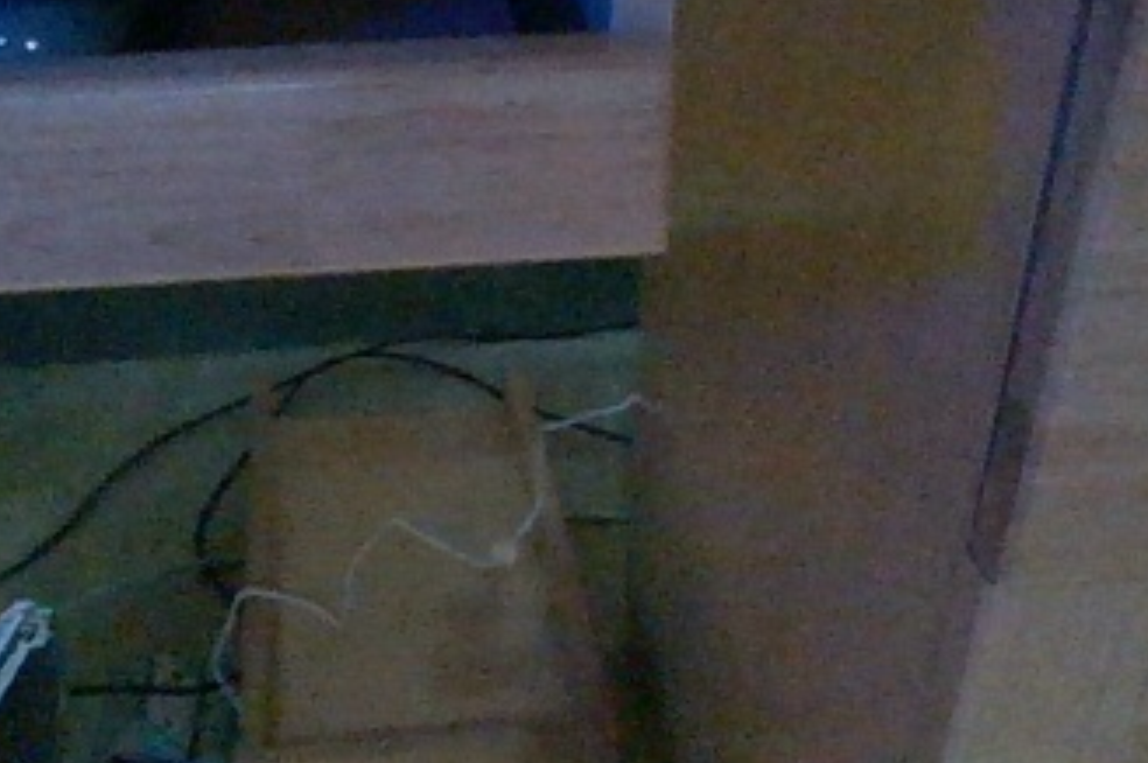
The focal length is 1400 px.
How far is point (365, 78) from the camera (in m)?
0.30
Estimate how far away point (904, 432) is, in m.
0.47
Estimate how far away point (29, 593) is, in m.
1.23
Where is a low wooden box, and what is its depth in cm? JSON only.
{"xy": [428, 687], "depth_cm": 102.6}
